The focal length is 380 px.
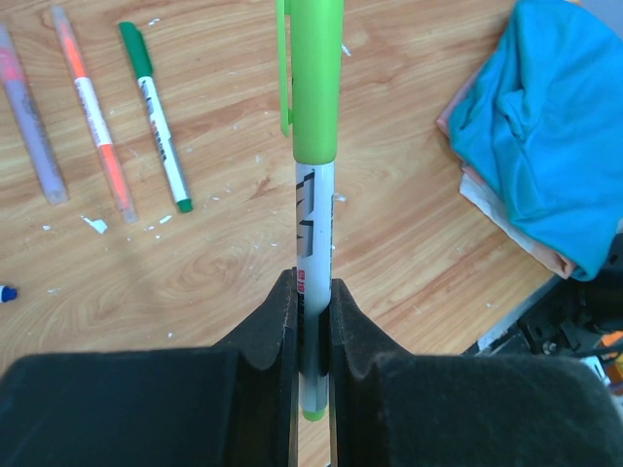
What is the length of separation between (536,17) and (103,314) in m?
0.49

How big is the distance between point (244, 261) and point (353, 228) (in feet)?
0.31

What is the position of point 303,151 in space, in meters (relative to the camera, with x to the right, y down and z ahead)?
(-0.003, -0.021, 0.091)

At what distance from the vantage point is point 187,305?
0.849 feet

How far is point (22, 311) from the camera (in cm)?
22.5

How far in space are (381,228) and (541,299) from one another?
0.624 feet

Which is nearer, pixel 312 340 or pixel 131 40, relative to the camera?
pixel 312 340

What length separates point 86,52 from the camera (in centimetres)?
26.2

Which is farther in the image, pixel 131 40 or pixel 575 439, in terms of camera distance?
pixel 131 40

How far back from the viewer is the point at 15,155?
23.7 centimetres

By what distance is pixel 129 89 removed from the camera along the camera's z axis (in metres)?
0.27

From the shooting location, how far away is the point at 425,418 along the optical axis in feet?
0.10

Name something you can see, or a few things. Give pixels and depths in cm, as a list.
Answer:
- table (389, 243): 32.4 cm
- light-green pen (313, 209): 9.8 cm

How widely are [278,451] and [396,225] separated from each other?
0.27 meters

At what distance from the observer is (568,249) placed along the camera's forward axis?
34.6 cm

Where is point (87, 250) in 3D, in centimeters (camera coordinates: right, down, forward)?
(-14.8, 0.9, 24.3)

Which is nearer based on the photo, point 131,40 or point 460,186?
point 131,40

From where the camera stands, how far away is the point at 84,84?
0.25 metres
